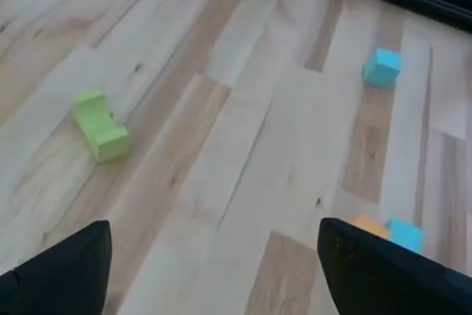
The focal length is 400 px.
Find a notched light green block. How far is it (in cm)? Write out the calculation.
Pixel: (106, 135)
Edge pixels: (84, 93), (117, 156)
Size in the image = sqrt((117 - 84)**2 + (156 - 93)**2) = 71 px
Physical size ~ 6.6 cm
Depth = focal length * physical size / size in the image = 400 * 6.6 / 71 = 37.2 cm
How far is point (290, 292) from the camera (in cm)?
31.7
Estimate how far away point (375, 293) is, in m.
0.080
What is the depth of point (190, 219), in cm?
34.0
